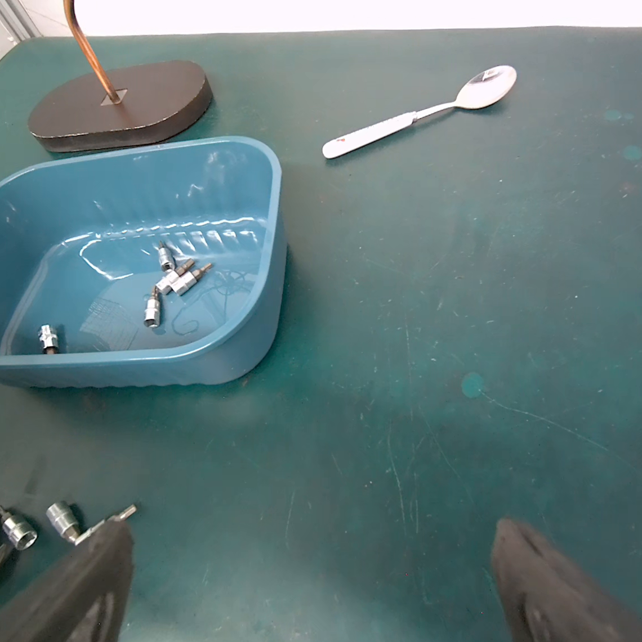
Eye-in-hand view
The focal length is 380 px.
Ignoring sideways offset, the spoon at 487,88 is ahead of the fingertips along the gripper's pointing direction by 13.8 in.
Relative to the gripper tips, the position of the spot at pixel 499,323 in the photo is higher.
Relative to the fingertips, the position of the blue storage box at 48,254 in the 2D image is higher.
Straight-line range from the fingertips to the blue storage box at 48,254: 14.0 in.
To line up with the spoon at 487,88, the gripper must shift right.
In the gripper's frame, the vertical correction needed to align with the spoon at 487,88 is 4.7 in up.
